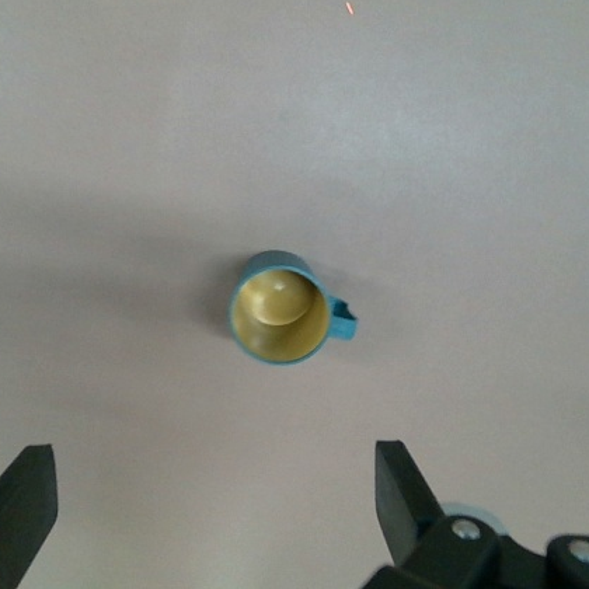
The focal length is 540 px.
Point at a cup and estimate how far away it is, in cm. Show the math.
Pixel: (283, 314)
Opposite edges: (242, 274), (317, 349)
Apparent span = sqrt((317 - 242)^2 + (349 - 274)^2) = 106 px
True span ≈ 9.2 cm
Depth = focal length * true span / apparent span = 540 * 9.2 / 106 = 46.9 cm
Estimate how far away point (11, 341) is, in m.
0.538
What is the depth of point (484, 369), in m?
0.525
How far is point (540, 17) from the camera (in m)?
0.470
